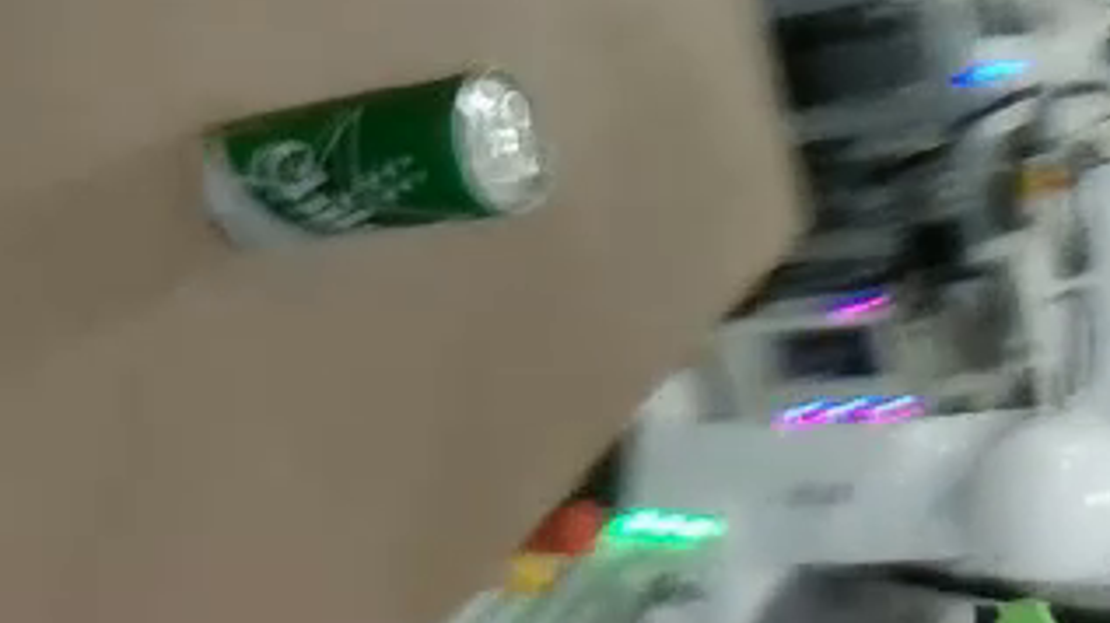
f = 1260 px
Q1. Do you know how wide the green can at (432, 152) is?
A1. About 5.0 cm, judging by the image.

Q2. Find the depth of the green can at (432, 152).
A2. Looks like 42.4 cm.

